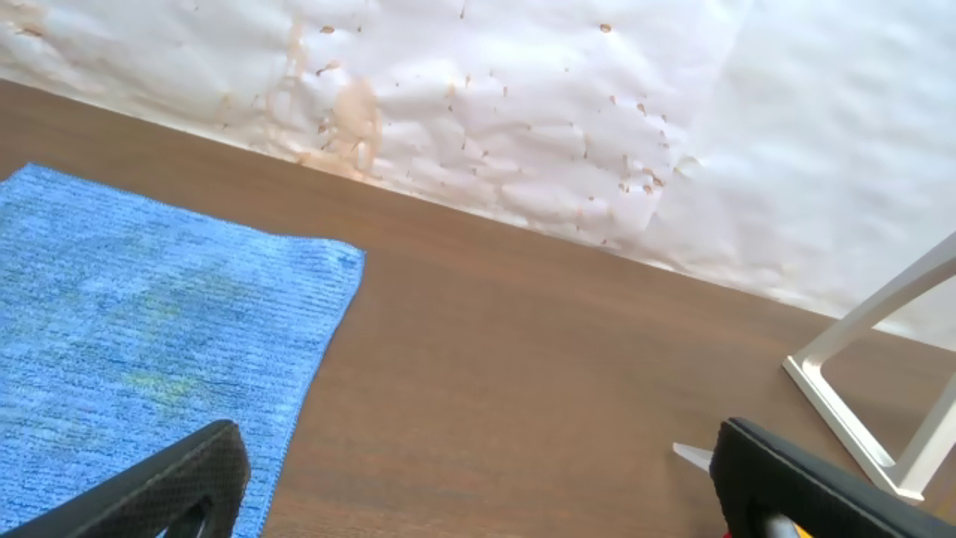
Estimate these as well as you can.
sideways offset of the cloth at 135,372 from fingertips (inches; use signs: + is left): 8
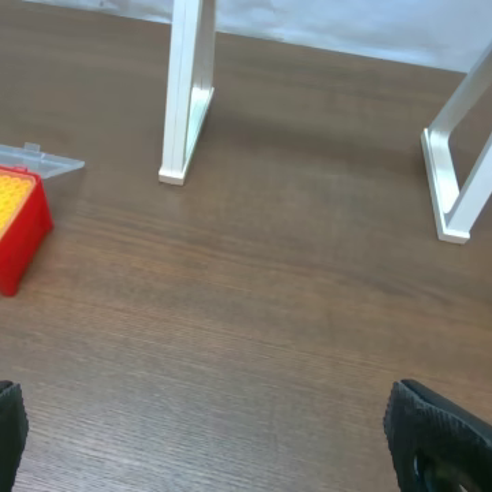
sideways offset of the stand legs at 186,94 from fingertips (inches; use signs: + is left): 1
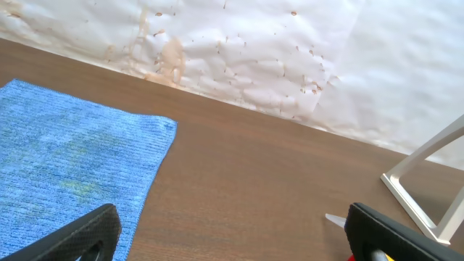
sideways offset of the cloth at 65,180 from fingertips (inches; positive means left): 8
